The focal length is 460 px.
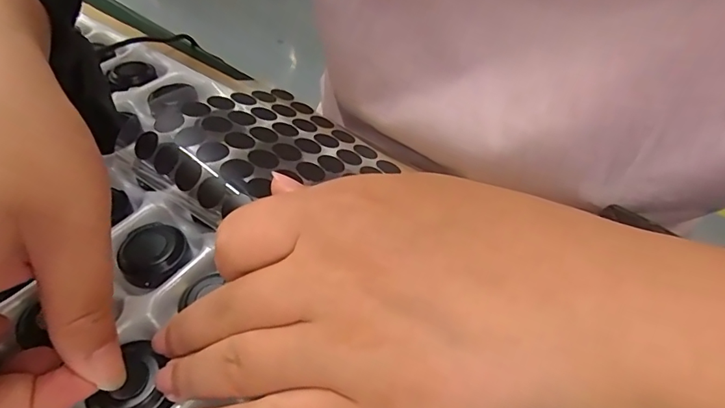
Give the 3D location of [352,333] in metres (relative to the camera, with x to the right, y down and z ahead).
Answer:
(-0.003, 0.034, 0.119)

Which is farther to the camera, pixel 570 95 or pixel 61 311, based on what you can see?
pixel 570 95

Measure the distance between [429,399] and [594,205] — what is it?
158 millimetres

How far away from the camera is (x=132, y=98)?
0.941 ft

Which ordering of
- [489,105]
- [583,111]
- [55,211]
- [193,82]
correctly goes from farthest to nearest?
[193,82] > [489,105] > [583,111] > [55,211]

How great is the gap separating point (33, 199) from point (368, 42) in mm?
173

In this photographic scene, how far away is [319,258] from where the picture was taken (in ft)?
0.414

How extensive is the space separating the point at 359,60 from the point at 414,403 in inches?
7.54

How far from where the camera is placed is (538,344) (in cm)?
11.7

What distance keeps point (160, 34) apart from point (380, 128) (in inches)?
7.78

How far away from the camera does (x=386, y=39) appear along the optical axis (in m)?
0.241

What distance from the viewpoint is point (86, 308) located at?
0.485ft

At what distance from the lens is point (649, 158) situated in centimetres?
20.0

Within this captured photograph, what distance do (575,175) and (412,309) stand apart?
14.0 cm

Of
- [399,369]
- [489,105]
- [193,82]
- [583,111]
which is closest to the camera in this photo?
[399,369]

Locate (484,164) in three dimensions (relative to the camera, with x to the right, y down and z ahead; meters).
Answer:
(0.063, -0.020, 0.238)

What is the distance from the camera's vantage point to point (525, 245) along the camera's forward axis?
124 mm

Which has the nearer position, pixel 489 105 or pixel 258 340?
pixel 258 340

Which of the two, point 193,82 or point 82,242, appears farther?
point 193,82

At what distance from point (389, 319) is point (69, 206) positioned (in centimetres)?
10.6

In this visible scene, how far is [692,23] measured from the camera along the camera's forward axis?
161 millimetres

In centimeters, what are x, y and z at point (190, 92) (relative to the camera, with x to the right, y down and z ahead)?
(-11.1, -7.1, 29.2)

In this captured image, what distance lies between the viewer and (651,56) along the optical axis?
0.564 ft
